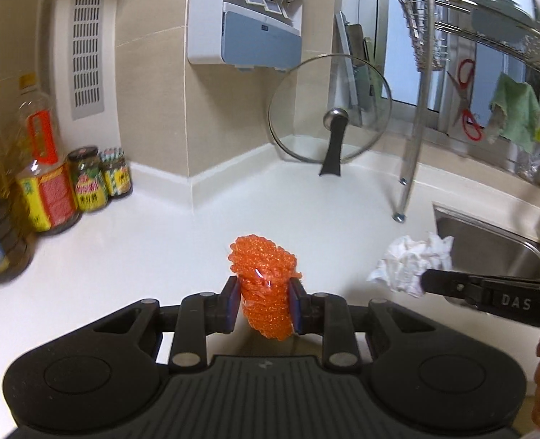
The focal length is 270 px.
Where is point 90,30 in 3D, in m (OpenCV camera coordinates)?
(-0.362, -0.384, 0.345)

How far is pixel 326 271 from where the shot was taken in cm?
36.3

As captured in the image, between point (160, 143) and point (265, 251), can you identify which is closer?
point (265, 251)

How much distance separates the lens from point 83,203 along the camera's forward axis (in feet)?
1.40

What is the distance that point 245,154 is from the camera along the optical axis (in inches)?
23.92

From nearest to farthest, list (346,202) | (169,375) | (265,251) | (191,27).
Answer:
1. (169,375)
2. (265,251)
3. (191,27)
4. (346,202)

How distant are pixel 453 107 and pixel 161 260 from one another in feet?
2.62

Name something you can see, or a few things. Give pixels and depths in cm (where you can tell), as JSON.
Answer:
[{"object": "glass pot lid", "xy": [329, 108]}, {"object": "towel", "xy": [409, 260], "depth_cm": 19.2}, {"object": "white counter", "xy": [163, 249], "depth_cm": 38.0}]

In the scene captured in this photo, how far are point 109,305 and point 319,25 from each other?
83.4cm

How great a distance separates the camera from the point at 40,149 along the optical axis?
309mm

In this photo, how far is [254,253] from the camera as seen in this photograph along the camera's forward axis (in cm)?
15.6

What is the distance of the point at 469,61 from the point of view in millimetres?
455

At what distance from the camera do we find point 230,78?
47.0 centimetres

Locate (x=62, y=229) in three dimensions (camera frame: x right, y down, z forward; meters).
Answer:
(-0.378, 0.020, 0.381)

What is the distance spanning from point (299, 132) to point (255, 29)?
1.522 ft

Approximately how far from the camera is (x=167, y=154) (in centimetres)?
46.5

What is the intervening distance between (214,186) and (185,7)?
341 mm

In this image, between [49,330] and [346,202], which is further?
[346,202]
